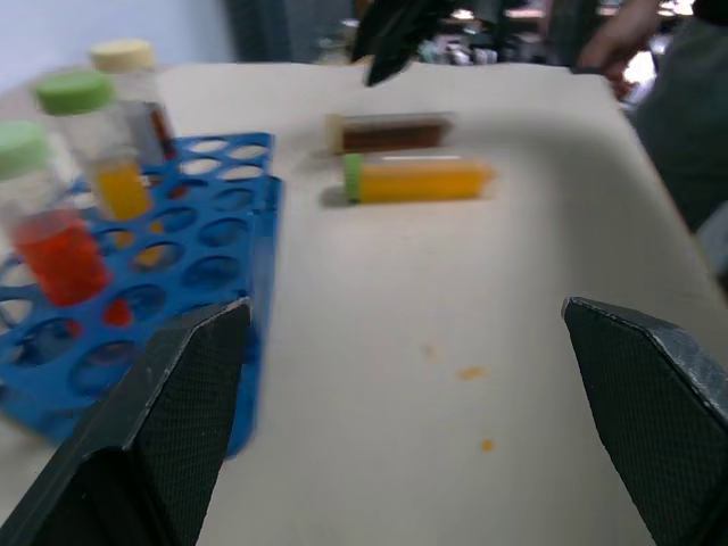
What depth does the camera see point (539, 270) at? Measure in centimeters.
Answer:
~26.7 cm
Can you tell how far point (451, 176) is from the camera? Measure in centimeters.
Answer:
~33.0 cm
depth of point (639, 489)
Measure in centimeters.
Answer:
~7.3 cm
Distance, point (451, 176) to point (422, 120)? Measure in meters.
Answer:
~0.096 m
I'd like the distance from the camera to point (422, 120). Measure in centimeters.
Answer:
~39.8 cm
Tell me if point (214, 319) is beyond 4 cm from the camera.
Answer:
yes
